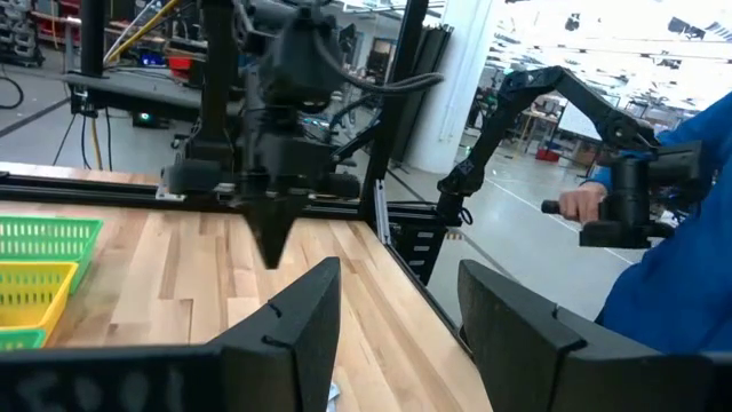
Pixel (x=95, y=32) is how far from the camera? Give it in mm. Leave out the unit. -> 862
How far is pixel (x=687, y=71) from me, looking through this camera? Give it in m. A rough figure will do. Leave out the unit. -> 3.82
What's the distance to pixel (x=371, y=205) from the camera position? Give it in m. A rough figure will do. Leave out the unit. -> 0.79
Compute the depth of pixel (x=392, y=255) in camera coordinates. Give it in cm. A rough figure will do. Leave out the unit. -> 72
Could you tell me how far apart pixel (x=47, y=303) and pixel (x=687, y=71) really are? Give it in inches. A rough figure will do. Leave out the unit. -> 206
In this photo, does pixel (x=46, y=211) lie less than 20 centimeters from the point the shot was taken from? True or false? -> False
